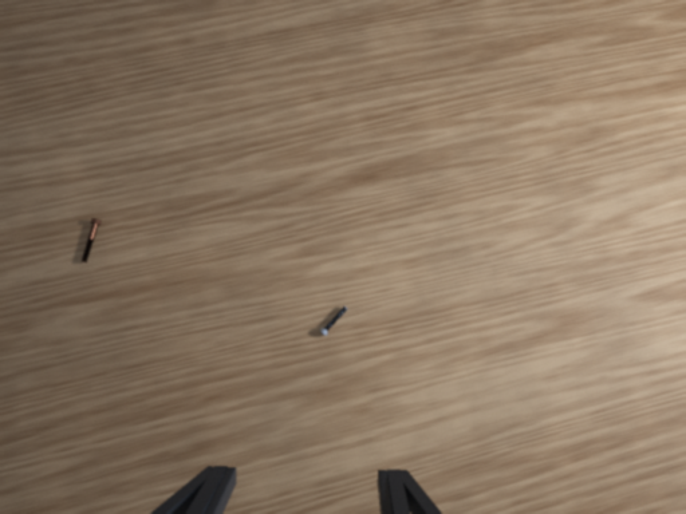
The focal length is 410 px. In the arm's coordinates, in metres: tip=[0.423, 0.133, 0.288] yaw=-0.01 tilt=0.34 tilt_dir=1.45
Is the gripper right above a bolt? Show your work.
Bolt: at (332, 321)
Going straight down, the gripper lands at: (324, 400)
Error right in the image ≈ 0.006 m
Error up in the image ≈ 0.062 m
Image right, in the arm's axes = (cos(yaw), sin(yaw)) = (cos(-0.01), sin(-0.01)) = (1.000, -0.010)
Image up, in the arm's axes = (-sin(yaw), cos(yaw)) = (0.010, 1.000)
Move = error right * image right + error up * image up = 0.006 * (1.000, -0.010) + 0.062 * (0.010, 1.000) = (0.007, 0.062) m
New position = tip + move = (0.423, 0.133) + (0.007, 0.062) = (0.430, 0.195) m
Distance to move = sqrt(0.007^2 + 0.062^2) = 0.062 m
Lined up (within 0.02 m)? 0.062 >= 0.02, so no
